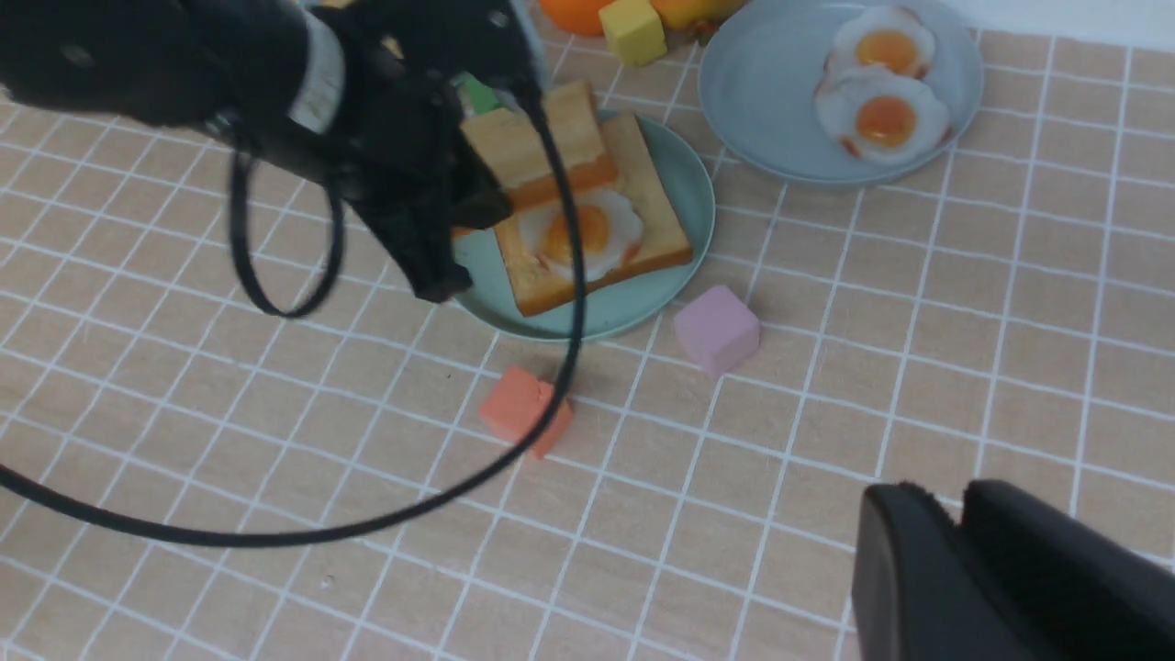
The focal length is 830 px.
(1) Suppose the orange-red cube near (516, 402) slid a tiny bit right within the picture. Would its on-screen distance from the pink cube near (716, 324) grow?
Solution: No
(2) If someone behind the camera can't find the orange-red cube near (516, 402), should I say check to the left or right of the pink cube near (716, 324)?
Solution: Left
